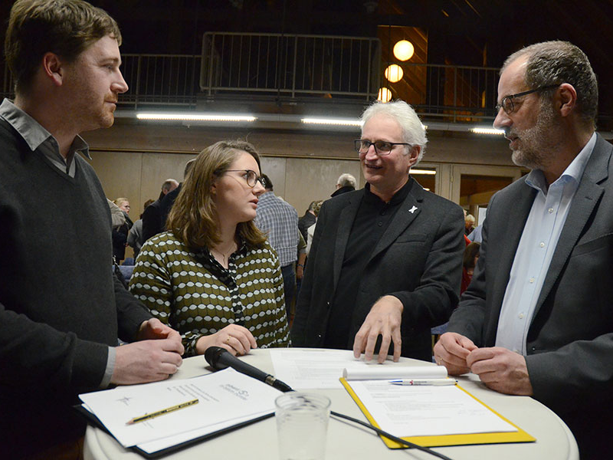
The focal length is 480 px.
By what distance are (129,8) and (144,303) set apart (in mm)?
11272

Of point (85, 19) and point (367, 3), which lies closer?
point (85, 19)

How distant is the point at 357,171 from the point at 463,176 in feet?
7.91

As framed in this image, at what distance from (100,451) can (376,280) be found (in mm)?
1393

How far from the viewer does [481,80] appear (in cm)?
1170

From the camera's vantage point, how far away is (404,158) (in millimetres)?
2186

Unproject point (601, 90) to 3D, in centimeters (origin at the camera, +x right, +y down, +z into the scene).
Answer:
(654, -309, 1065)

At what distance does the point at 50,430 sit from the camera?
4.11 feet

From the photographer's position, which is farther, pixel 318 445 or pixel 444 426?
pixel 444 426

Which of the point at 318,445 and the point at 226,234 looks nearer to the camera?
the point at 318,445

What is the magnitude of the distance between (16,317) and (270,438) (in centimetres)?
66

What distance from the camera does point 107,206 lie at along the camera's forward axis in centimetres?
163

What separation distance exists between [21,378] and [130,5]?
11813mm

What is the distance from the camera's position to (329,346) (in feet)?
7.03

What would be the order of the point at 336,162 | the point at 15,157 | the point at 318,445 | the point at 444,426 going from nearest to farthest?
the point at 318,445
the point at 444,426
the point at 15,157
the point at 336,162

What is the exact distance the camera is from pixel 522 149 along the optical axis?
1671 millimetres

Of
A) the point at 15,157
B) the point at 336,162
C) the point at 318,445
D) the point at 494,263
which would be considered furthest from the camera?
the point at 336,162

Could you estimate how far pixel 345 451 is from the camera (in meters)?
0.86

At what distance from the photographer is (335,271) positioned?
215cm

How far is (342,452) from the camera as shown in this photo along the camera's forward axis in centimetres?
85

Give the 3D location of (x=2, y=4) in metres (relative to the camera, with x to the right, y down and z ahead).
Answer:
(-6.34, -4.70, 9.89)

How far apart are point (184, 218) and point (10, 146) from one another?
82 cm

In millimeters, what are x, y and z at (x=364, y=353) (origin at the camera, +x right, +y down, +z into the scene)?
(193, 413, 1591)
